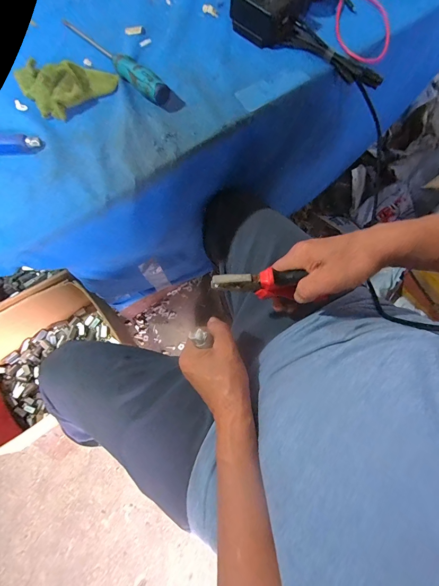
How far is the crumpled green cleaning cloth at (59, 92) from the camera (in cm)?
42.5
